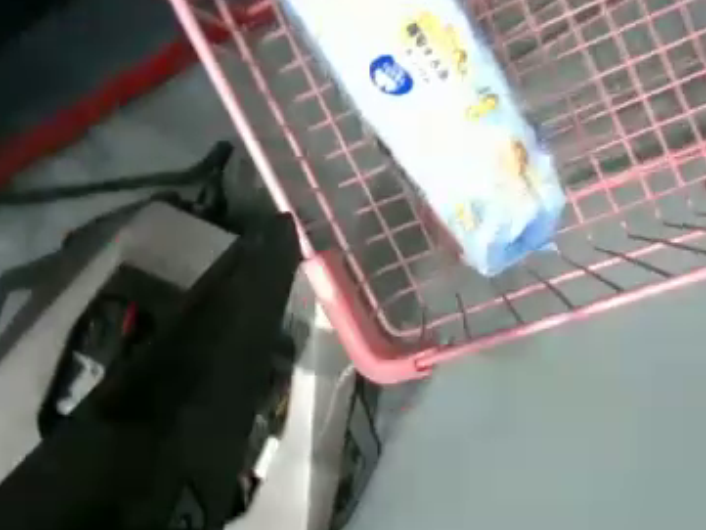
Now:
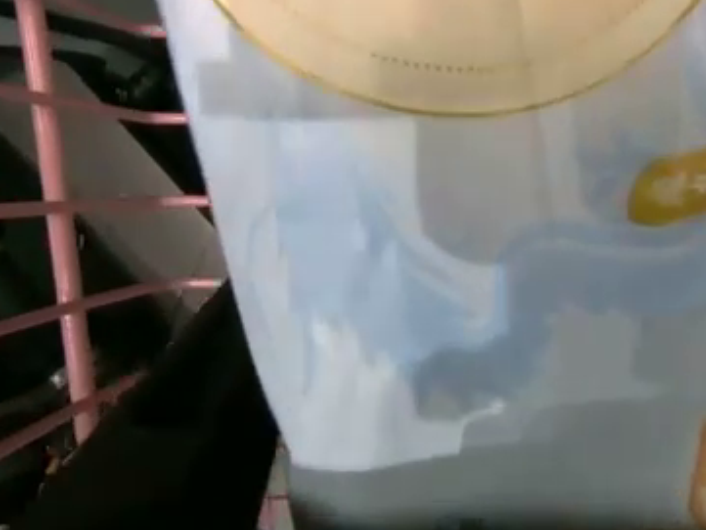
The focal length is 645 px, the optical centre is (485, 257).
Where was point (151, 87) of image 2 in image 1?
[210, 196]
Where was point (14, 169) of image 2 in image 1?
[151, 286]
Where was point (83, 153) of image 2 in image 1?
[192, 253]
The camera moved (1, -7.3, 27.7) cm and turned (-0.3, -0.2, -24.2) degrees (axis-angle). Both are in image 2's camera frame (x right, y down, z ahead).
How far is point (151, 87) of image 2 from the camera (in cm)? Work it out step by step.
Same point in image 1: (210, 196)
Lens distortion: small
With the camera's turn undone = (210, 196) rotated by (0.3, 0.2, 24.2) degrees = (262, 86)
Parallax in x = 262 - 151 = 111 px
Pixels from centre = 262 - 485 = -223 px
Depth = (focal length · move right - pixels from centre · move ahead) / parallax = (645 · 1 - (-223) · 27.7) / 111 = (645 - (-6177.1)) / 111 = 6822.1 / 111 = 61.5 cm
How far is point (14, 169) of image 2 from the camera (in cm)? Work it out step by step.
Same point in image 1: (151, 286)
Lens distortion: small
With the camera's turn undone = (151, 286) rotated by (0.3, 0.2, 24.2) degrees = (172, 144)
Parallax in x = 172 - 14 = 158 px
Pixels from centre = 172 - 485 = -313 px
Depth = (focal length · move right - pixels from centre · move ahead) / parallax = (645 · 1 - (-313) · 27.7) / 158 = (645 - (-8670.1)) / 158 = 9315.1 / 158 = 59.0 cm
